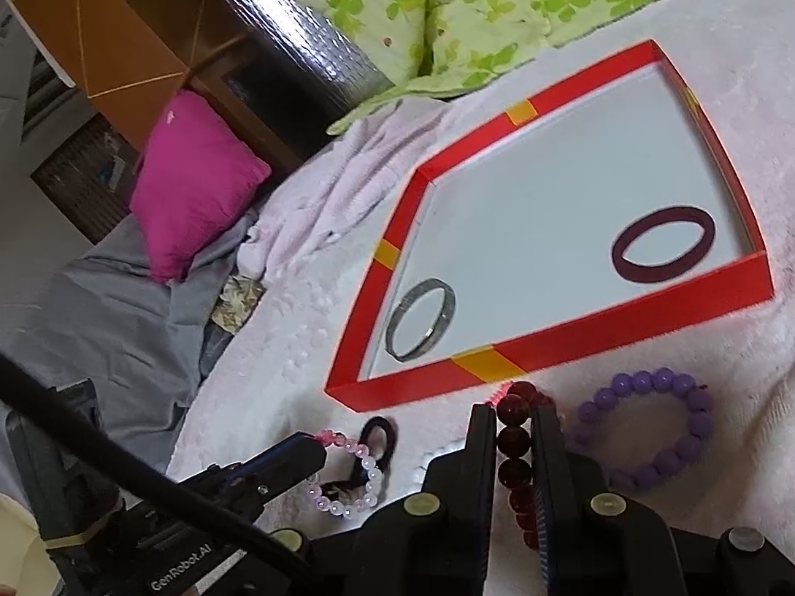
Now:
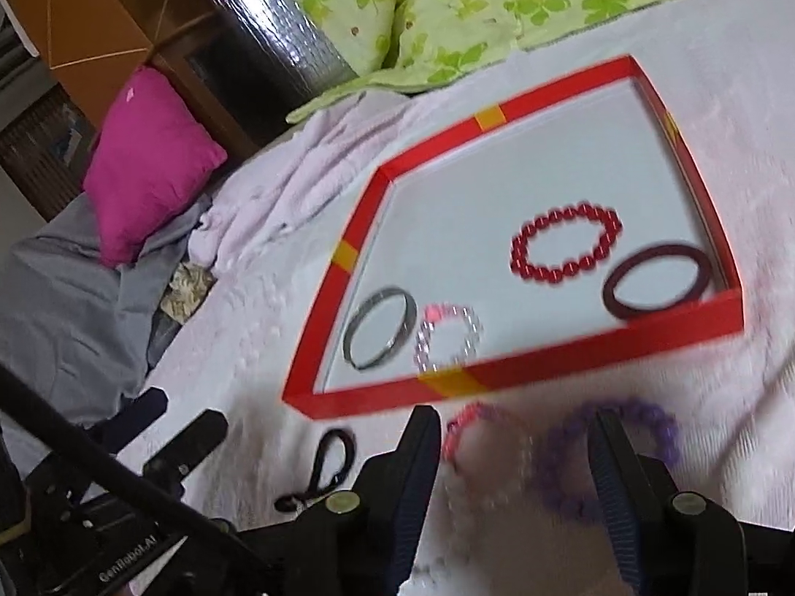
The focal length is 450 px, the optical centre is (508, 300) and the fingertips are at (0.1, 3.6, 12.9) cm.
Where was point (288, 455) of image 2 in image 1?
[332, 446]
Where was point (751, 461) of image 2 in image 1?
[784, 428]
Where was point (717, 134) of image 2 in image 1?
[742, 108]
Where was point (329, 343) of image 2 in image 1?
[372, 337]
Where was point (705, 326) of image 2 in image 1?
[732, 292]
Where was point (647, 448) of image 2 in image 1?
[678, 420]
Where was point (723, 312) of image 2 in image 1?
[750, 277]
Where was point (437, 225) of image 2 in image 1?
[474, 218]
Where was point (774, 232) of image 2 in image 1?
out of view
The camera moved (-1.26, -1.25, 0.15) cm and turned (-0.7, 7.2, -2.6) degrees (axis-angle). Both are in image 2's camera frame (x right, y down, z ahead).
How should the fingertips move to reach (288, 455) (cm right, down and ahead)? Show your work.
Match in image 1: (332, 446)
Lens distortion: too large to triangulate
Depth by eye ≈ 27.4 cm
Right of the camera ≈ -15.3 cm
Down from the camera ≈ 10.8 cm
Offset = (right, down, depth) - fingertips = (-15.3, 10.8, 27.4) - (0.1, 3.6, 12.9) = (-15.4, 7.2, 14.5) cm
If I closed now, would that point be between the fingertips? no
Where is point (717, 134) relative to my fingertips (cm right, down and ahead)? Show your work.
Match in image 1: (742, 108)
Lens distortion: too large to triangulate
Depth by eye ≈ 26.7 cm
Right of the camera ≈ 14.3 cm
Down from the camera ≈ -11.3 cm
Offset = (right, down, depth) - fingertips = (14.3, -11.3, 26.7) - (0.1, 3.6, 12.9) = (14.2, -14.9, 13.8) cm
If I closed now, would that point be between the fingertips? no
